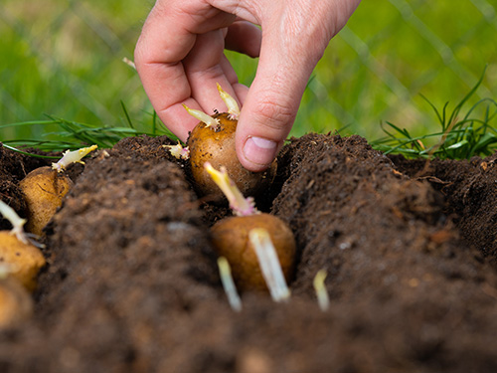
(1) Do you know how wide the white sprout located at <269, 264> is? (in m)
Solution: Maybe 0.008 meters.
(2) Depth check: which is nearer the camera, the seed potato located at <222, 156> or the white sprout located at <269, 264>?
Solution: The nearer one is the white sprout.
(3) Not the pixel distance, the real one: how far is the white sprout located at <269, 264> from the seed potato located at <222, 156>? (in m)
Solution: It's about 0.122 meters.
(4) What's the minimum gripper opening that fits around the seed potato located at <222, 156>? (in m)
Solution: Just about 0.052 meters.
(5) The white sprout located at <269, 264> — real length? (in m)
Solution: 0.034 meters or so.
